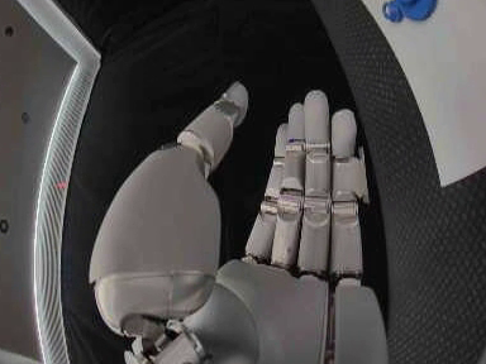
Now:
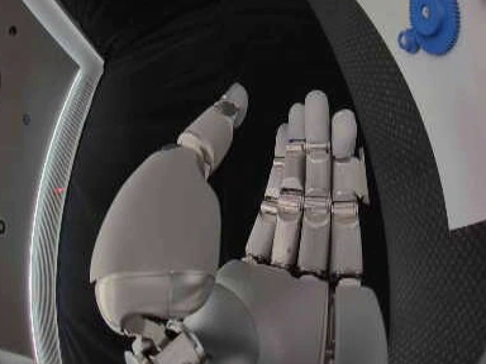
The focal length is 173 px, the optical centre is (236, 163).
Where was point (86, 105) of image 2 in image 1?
[85, 100]
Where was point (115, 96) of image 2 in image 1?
[114, 89]
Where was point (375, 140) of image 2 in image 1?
[367, 113]
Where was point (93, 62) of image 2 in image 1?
[89, 57]
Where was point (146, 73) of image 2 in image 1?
[143, 65]
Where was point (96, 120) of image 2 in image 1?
[95, 114]
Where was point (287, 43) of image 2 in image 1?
[283, 28]
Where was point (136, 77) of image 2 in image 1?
[133, 69]
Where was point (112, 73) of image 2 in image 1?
[109, 67]
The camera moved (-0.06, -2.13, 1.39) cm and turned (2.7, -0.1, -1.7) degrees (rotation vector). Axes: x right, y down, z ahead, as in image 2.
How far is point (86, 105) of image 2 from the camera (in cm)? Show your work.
In image 1: (85, 100)
Lens distortion: too large to triangulate
Estimated depth ≈ 135.6 cm
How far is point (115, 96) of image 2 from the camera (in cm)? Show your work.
In image 1: (114, 89)
Lens distortion: too large to triangulate
Estimated depth ≈ 120.6 cm
